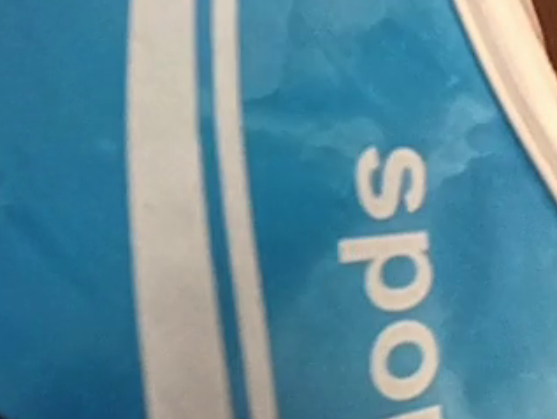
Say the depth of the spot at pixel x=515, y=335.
The distance from the camera to the spot at pixel x=515, y=335 is 0.107 metres.
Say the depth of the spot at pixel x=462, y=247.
The distance from the camera to the spot at pixel x=462, y=247 is 0.104 metres.
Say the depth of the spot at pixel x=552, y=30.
The distance from the camera to the spot at pixel x=552, y=30 is 0.167 metres.
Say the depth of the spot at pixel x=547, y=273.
The distance from the camera to the spot at pixel x=547, y=273 is 0.107 metres.
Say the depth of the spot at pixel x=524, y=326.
The distance from the camera to the spot at pixel x=524, y=326 is 0.107 metres.
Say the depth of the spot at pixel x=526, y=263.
The distance from the camera to the spot at pixel x=526, y=263 is 0.106 metres.
